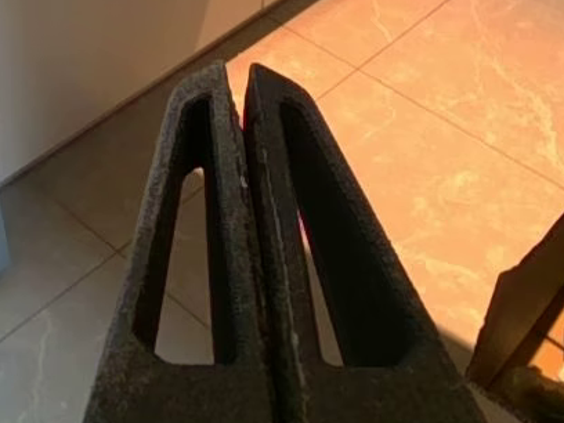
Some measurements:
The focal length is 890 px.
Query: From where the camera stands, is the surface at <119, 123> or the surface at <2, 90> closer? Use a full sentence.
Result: Of the surface at <119, 123> and the surface at <2, 90>, nearest the camera position is the surface at <2, 90>.
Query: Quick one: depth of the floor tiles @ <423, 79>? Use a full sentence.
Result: Looking through the camera, the floor tiles @ <423, 79> is about 1.62m away.
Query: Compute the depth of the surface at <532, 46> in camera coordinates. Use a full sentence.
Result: From the viewpoint of this photo, the surface at <532, 46> is 1.70m away.
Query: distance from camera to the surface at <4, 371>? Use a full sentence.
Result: The camera sees the surface at <4, 371> at a depth of 1.19m.
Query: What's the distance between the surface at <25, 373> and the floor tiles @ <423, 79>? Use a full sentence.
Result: The vector from the surface at <25, 373> to the floor tiles @ <423, 79> has a length of 0.87m.
